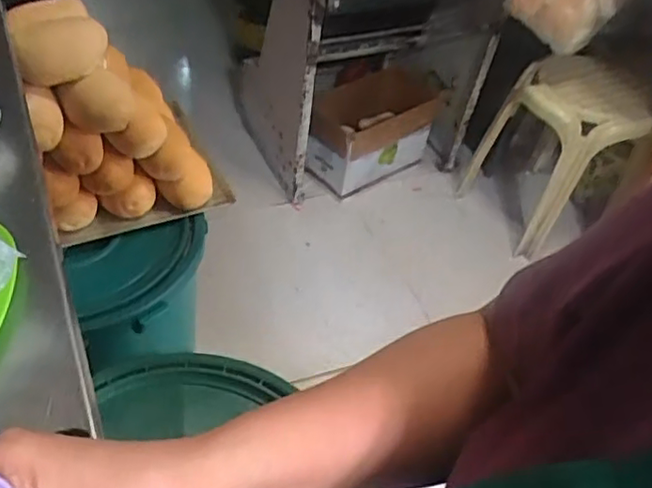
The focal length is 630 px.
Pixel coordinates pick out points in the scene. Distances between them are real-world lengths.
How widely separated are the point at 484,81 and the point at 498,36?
11.3 centimetres

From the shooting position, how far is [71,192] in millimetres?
933

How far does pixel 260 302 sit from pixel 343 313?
0.931 feet

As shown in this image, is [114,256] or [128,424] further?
[114,256]

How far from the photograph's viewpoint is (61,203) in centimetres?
93.7

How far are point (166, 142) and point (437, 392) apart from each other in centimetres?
73.7

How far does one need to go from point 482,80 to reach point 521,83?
159mm

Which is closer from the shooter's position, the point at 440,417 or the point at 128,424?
the point at 440,417

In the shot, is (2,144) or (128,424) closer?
(2,144)

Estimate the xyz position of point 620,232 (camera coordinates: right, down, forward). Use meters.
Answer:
(0.115, -0.003, 0.276)

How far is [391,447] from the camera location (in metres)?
0.30

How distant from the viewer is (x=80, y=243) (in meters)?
0.97

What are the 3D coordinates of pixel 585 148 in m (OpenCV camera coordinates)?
(0.554, -0.199, 1.525)

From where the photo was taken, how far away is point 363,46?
1.75 m

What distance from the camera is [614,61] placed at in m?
1.57

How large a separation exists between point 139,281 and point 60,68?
36.6 cm

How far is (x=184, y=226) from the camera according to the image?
1051 mm

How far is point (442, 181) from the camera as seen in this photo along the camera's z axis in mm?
1870

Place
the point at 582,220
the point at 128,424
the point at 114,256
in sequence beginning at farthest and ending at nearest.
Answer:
1. the point at 582,220
2. the point at 114,256
3. the point at 128,424

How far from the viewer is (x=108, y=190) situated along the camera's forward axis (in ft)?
3.13

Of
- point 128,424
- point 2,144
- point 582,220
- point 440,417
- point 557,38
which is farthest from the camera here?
point 582,220

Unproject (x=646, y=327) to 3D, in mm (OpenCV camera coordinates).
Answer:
(100, 29, 219)

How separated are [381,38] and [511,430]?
1.61 meters
